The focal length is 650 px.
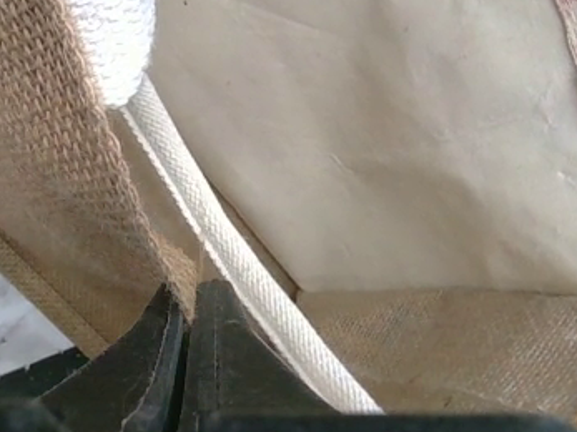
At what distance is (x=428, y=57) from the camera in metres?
0.28

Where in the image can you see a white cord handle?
(190, 180)

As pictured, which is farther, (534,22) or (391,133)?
(391,133)

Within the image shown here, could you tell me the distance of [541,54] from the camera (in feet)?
0.83

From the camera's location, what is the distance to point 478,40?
262 millimetres

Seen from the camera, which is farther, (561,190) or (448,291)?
(448,291)

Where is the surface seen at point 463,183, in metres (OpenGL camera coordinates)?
(0.077, 0.014, -0.297)

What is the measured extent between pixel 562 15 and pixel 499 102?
0.134 ft

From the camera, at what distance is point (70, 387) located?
8.3 centimetres

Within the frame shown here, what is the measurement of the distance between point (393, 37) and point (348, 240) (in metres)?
0.12

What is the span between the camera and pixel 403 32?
278 mm

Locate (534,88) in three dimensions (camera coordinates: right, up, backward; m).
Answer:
(0.094, 0.049, -0.260)

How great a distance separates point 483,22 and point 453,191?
7.8cm

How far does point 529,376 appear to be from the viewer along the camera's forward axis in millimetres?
260

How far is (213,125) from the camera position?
35.5 cm

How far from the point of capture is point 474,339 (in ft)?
0.96

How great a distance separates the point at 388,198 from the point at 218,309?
0.730 ft

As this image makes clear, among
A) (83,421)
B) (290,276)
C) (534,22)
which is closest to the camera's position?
(83,421)
